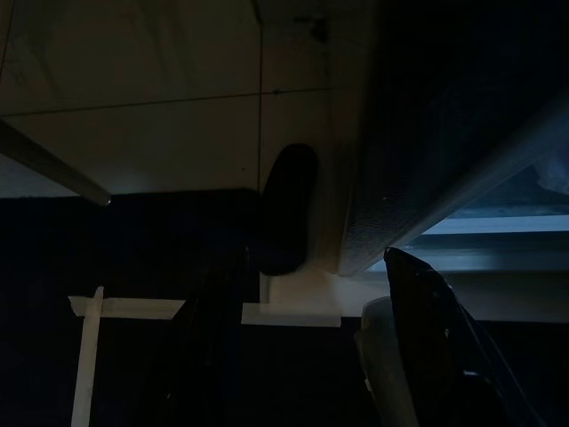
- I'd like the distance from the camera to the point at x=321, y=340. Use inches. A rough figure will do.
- 22 in
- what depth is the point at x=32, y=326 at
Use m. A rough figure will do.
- 0.62 m
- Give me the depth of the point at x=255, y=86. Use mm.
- 663 mm
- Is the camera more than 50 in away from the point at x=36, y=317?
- no
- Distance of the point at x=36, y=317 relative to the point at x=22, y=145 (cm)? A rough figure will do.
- 32 cm
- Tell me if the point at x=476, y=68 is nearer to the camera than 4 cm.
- no
